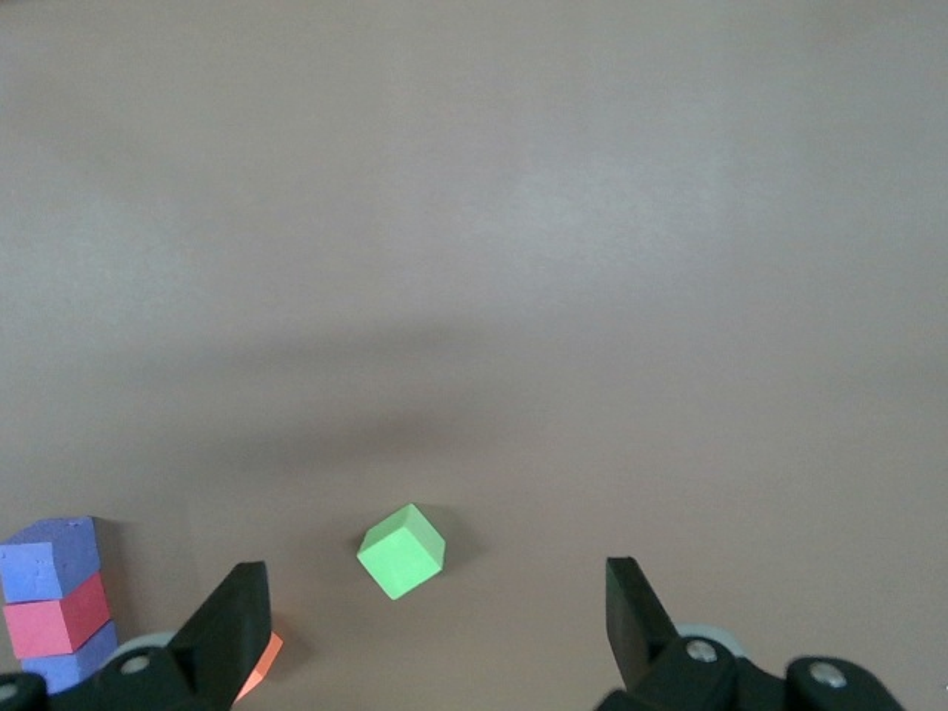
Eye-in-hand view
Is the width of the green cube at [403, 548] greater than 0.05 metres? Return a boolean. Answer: True
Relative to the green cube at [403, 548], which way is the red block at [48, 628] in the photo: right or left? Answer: Left
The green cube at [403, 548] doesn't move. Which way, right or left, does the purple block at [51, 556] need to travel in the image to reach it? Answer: Right
